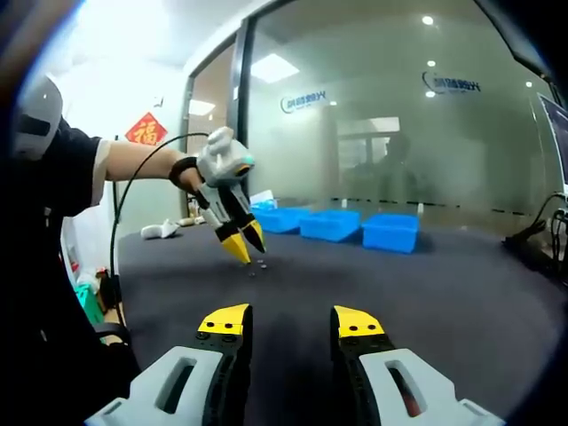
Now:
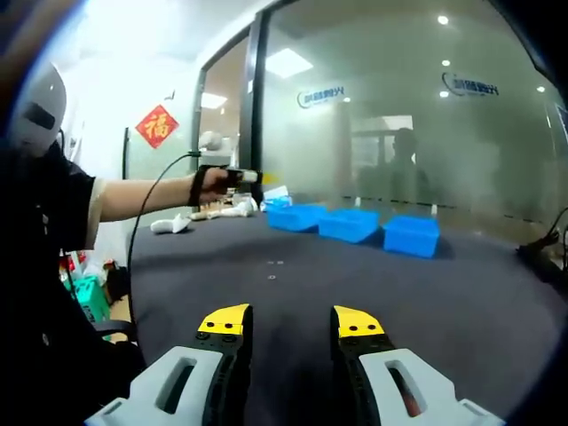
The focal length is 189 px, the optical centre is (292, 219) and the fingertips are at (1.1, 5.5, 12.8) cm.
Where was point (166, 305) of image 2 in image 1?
[158, 310]
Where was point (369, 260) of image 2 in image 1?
[352, 258]
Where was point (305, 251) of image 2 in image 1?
[289, 252]
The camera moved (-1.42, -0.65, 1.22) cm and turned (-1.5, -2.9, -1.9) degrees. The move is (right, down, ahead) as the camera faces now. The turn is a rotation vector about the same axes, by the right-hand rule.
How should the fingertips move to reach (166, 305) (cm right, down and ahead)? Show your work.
Same point in image 1: (158, 310)
Lens distortion: too large to triangulate
Depth ≈ 17.1 cm
Right of the camera ≈ -15.1 cm
Down from the camera ≈ 10.4 cm
Offset = (right, down, depth) - fingertips = (-15.1, 10.4, 17.1) - (1.1, 5.5, 12.8) = (-16.2, 4.9, 4.3) cm
Between the fingers? no
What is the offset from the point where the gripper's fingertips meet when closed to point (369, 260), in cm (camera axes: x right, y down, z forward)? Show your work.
Same point in image 1: (352, 258)
Lens distortion: small
Corrected for the turn = (352, 258) rotated by (1.5, 2.9, 1.9) degrees = (361, 256)
Disparity in x = 361 - 369 = -8 px, too small to triangulate
Depth ≈ 31.2 cm
Right of the camera ≈ 13.8 cm
Down from the camera ≈ 7.4 cm
Offset = (right, down, depth) - fingertips = (13.8, 7.4, 31.2) - (1.1, 5.5, 12.8) = (12.7, 1.9, 18.4) cm
Between the fingers? no
